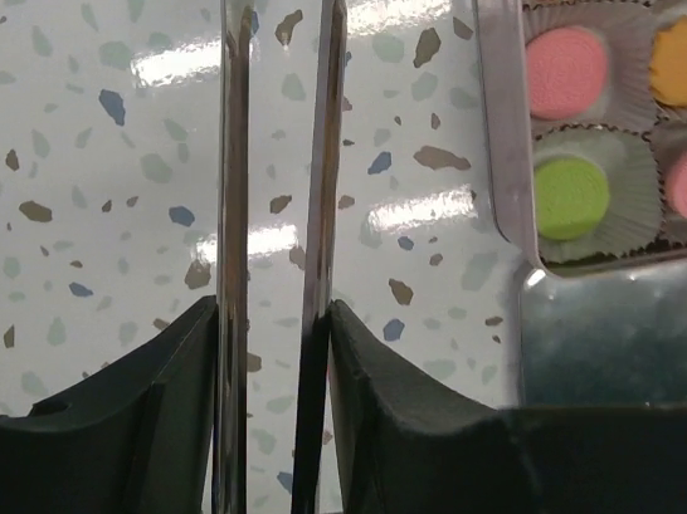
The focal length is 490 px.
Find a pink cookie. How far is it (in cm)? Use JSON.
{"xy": [566, 59], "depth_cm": 23.9}
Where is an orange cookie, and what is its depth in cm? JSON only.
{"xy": [673, 53], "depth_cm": 22.7}
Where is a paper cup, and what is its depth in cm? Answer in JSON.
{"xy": [628, 226], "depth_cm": 24.7}
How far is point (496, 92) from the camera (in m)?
0.241
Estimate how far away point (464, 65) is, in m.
0.258
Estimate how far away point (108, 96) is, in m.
0.278
